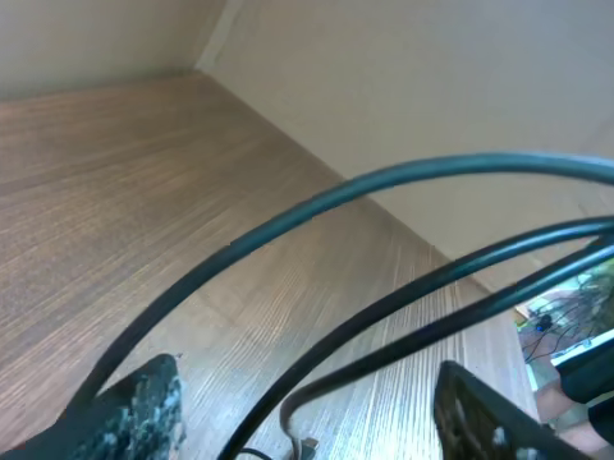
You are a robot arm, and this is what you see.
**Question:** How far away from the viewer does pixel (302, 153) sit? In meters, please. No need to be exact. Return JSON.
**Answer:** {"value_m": 0.80}

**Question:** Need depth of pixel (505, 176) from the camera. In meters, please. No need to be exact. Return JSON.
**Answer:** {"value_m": 0.74}

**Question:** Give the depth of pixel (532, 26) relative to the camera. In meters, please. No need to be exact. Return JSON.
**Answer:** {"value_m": 0.63}

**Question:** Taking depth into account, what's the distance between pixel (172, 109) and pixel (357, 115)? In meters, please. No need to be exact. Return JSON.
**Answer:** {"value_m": 0.33}

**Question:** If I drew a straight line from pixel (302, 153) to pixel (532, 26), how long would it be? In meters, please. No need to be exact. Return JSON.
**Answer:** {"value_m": 0.43}

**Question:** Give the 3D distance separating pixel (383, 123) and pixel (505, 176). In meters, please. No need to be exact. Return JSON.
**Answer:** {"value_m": 0.24}

